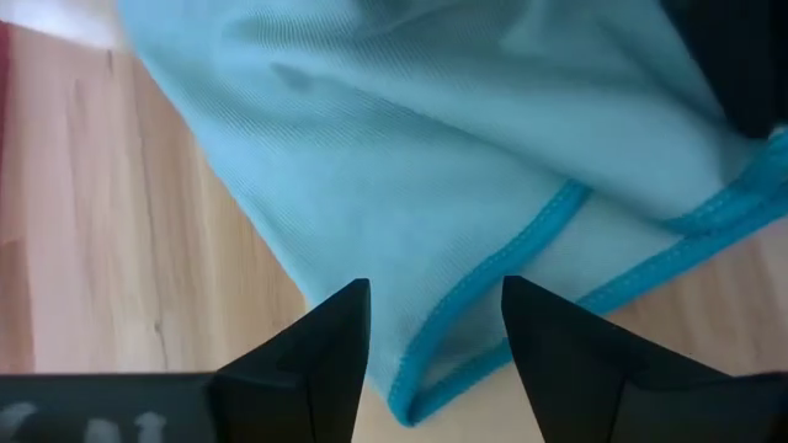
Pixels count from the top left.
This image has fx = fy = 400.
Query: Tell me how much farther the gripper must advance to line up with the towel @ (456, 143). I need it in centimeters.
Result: ~2.9 cm
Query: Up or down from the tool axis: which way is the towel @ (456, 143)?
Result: up
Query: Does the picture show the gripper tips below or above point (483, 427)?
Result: above
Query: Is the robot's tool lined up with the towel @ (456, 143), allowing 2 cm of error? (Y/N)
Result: N
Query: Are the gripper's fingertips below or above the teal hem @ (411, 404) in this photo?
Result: above
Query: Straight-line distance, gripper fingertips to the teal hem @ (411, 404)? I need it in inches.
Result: ~1.6 in
